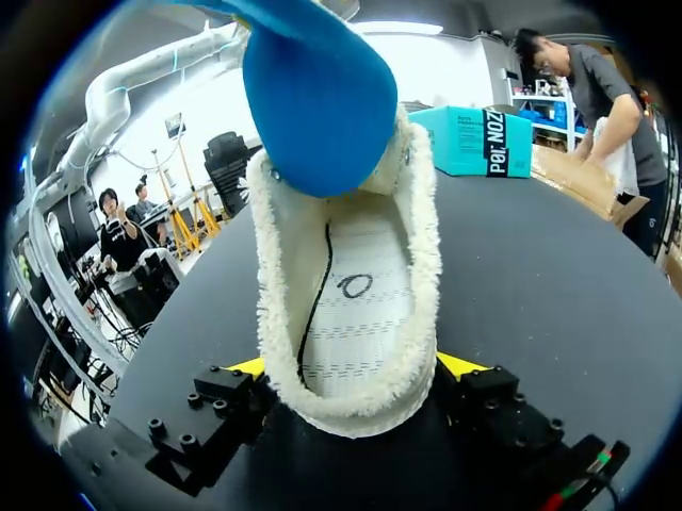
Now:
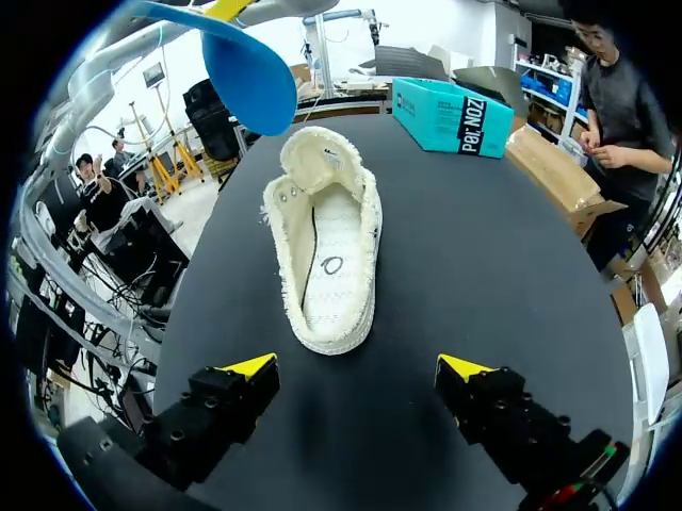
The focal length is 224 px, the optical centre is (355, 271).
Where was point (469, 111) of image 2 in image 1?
[490, 125]
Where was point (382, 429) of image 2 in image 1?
out of view
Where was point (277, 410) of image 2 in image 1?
out of view
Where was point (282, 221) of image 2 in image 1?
[277, 203]
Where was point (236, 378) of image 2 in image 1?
on the gripper
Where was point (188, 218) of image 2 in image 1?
hidden
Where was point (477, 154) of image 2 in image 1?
[506, 175]
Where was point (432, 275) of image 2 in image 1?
[508, 293]
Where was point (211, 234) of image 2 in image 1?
[204, 265]
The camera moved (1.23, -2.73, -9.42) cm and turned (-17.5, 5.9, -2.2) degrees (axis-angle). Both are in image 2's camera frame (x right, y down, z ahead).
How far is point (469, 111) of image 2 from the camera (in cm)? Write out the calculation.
Match in image 1: (490, 125)
Lens distortion: too large to triangulate
Depth ~ 33.4 cm
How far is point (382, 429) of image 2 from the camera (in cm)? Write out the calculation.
Match in image 1: out of view, so can't triangulate
Depth ~ 15.3 cm
